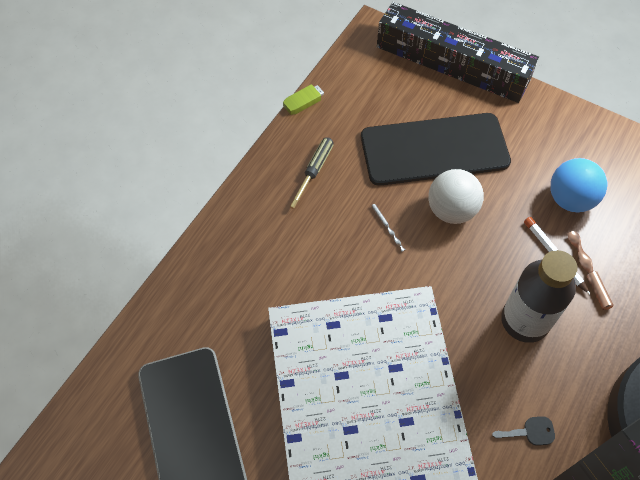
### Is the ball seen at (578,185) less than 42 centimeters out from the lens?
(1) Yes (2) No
2

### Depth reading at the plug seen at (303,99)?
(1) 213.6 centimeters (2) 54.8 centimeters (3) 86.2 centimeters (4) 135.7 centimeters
3

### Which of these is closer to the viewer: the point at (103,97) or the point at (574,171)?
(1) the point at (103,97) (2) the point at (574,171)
2

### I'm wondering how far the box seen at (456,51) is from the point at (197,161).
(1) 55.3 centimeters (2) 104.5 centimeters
2

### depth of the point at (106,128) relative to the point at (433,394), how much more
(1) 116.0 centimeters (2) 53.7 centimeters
1

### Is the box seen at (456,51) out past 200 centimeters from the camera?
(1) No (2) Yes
1

